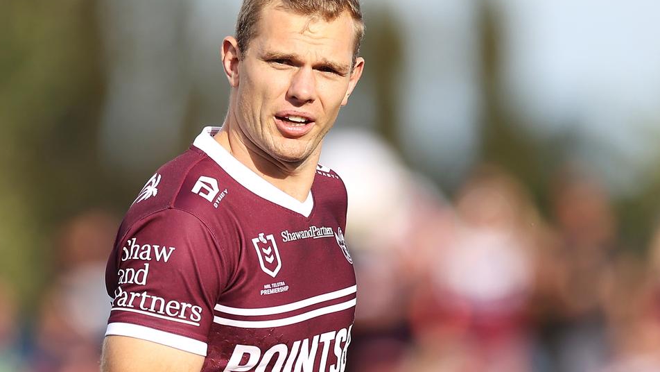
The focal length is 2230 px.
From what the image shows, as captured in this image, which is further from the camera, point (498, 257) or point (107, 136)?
point (107, 136)

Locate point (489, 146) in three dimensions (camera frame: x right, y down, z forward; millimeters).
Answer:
(4118, -1014, 57901)

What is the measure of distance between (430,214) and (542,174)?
3400 cm

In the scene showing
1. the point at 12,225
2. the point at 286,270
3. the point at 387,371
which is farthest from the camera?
the point at 12,225

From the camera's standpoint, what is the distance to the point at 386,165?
2083 centimetres

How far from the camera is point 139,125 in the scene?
52958 mm

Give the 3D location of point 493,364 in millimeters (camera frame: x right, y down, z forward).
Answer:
(1380, 1503, 18902)

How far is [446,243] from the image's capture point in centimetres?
2019

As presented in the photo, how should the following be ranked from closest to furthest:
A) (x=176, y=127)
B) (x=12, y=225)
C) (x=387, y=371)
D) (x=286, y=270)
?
(x=286, y=270)
(x=387, y=371)
(x=12, y=225)
(x=176, y=127)

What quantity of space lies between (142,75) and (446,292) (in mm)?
34954

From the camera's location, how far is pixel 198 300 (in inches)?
276

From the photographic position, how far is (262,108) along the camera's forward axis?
7681 mm

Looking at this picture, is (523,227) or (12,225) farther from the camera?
(12,225)

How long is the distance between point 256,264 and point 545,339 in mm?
12779

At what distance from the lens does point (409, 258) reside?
65.2 ft

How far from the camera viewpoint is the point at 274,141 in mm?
7713

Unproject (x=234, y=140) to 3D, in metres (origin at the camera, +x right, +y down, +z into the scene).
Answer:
(-0.34, -0.16, 7.97)

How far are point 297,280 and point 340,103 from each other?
0.69 m

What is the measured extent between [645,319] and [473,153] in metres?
38.6

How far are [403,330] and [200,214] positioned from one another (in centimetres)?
1086

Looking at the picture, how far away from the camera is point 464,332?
19023mm

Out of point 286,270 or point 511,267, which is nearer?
point 286,270

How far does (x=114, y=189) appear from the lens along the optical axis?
50.5 m
